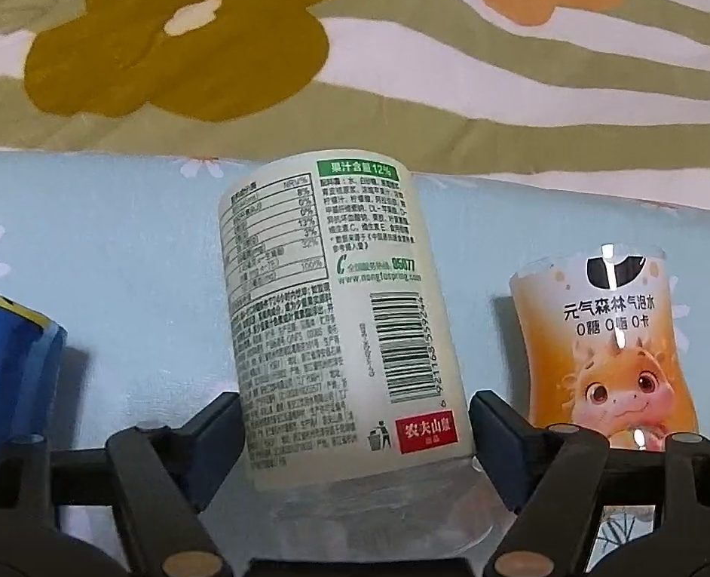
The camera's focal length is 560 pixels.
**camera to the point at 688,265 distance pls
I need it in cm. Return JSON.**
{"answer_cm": 24.0}

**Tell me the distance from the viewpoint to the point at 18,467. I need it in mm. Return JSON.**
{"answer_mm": 84}

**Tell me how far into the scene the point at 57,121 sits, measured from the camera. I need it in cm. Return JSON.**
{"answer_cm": 39.0}

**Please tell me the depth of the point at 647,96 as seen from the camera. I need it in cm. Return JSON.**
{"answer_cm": 50.0}

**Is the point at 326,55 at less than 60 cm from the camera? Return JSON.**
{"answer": true}

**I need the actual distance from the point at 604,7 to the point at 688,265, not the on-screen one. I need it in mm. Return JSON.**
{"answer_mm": 476}

